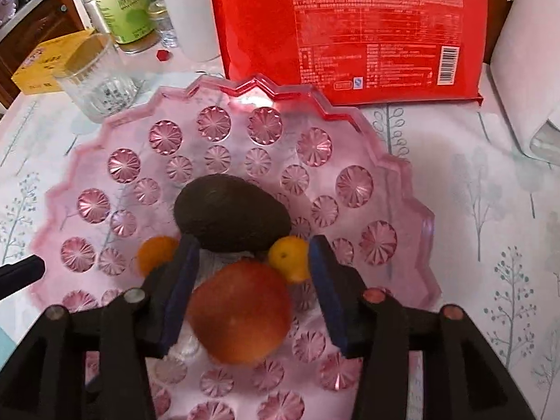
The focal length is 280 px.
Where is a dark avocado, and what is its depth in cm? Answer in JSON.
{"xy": [231, 214], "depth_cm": 18.0}
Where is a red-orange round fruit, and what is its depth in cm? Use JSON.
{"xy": [240, 314], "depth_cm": 13.3}
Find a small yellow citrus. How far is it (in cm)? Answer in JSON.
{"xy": [291, 258], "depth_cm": 16.9}
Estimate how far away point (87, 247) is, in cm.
18.9
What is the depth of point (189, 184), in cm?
19.3
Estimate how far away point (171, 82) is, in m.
0.331
